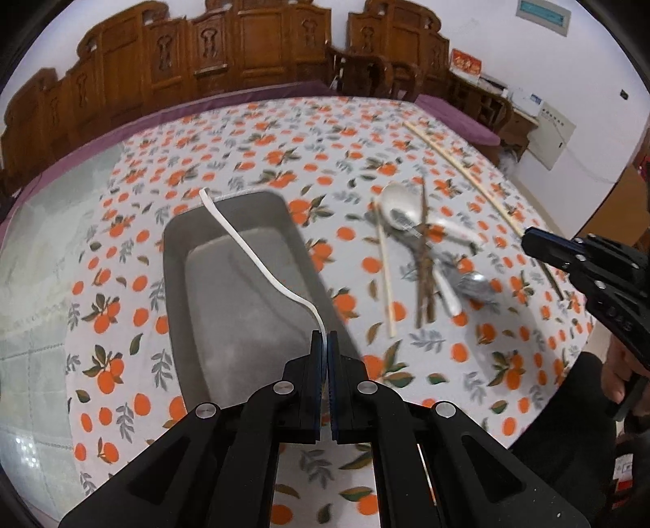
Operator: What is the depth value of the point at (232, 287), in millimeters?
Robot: 232 mm
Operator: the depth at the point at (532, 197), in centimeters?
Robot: 128 cm
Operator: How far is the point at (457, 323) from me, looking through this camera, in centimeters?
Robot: 24 cm
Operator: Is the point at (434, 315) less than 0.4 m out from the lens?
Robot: yep
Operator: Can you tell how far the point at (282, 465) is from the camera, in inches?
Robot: 6 in
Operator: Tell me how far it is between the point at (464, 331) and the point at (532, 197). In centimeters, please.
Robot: 184 cm
